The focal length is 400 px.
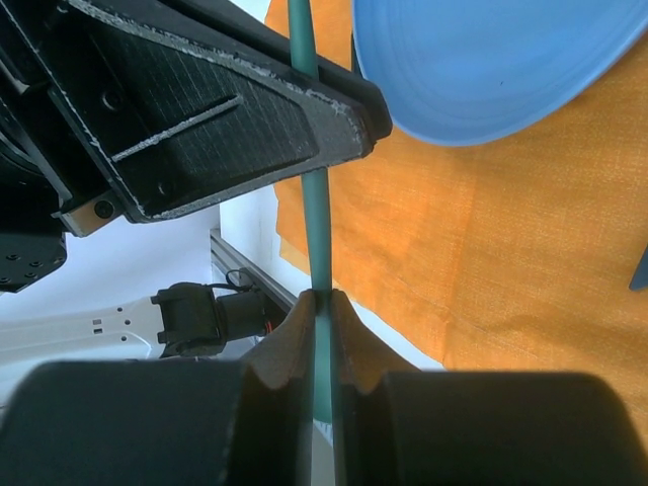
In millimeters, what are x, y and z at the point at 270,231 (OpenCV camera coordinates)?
(-71, -23, 518)

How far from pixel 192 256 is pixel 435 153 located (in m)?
0.659

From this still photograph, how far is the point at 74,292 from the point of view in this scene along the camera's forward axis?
713mm

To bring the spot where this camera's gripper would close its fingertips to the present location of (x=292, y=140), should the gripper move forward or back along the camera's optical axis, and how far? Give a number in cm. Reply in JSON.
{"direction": "back", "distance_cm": 4.8}

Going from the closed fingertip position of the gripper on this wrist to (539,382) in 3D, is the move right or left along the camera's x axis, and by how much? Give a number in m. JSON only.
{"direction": "right", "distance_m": 0.019}

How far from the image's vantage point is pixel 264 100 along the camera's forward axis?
9.8 centimetres

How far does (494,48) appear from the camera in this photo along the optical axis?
20.3 cm

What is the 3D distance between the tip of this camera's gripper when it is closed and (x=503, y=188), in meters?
0.123

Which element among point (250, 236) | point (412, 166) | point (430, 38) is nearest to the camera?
point (430, 38)

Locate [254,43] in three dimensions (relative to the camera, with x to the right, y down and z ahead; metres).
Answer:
(-0.018, -0.053, 0.101)

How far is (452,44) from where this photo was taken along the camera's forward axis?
0.225m

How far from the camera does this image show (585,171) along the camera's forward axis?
0.173 metres

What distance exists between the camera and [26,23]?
0.105 meters

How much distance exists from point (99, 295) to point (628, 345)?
797 millimetres

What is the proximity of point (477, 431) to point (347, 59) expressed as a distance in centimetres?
33.3

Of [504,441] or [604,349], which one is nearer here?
[504,441]

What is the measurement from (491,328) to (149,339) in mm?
364

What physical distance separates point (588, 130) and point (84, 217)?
0.660ft

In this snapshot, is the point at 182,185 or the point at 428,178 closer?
the point at 182,185

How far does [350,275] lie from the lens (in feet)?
1.165

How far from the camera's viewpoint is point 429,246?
0.261 m

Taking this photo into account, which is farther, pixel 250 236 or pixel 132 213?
pixel 250 236

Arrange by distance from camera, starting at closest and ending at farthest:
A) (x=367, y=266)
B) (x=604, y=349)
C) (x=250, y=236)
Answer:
(x=604, y=349) < (x=367, y=266) < (x=250, y=236)

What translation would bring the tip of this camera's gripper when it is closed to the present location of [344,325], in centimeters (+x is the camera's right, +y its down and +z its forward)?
(0.6, 0.2, -4.6)

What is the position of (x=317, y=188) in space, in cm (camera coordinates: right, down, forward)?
(-0.2, -1.9, 12.3)

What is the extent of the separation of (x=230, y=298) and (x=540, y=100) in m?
0.433

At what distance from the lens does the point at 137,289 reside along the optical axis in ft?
2.526
